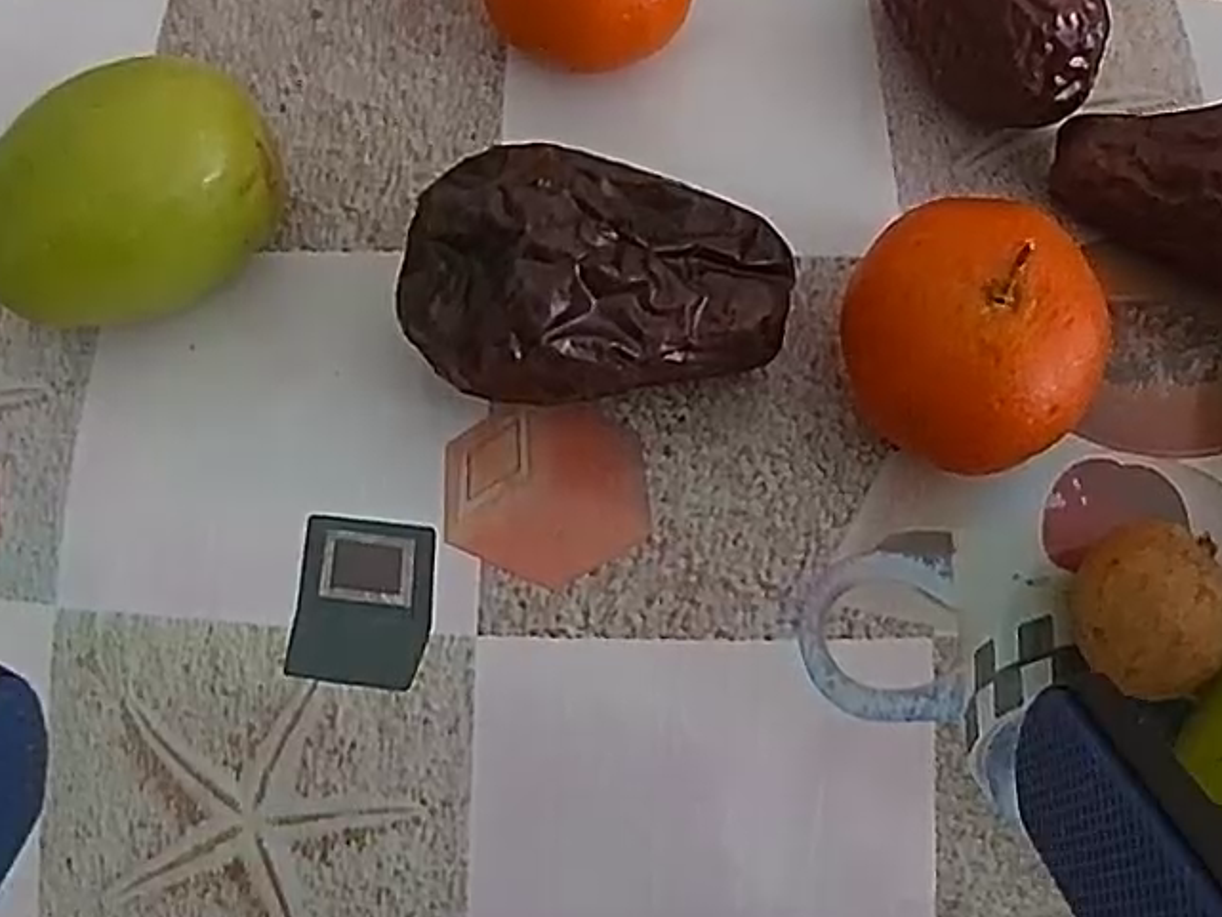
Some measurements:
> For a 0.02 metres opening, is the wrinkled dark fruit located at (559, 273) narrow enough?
No
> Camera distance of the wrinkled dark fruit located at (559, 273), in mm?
The depth is 153 millimetres.
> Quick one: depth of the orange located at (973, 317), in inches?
The orange located at (973, 317) sits about 5.8 inches away.
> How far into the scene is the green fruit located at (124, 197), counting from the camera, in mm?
Its depth is about 161 millimetres.
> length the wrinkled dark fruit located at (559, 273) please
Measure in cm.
5.5 centimetres or so.
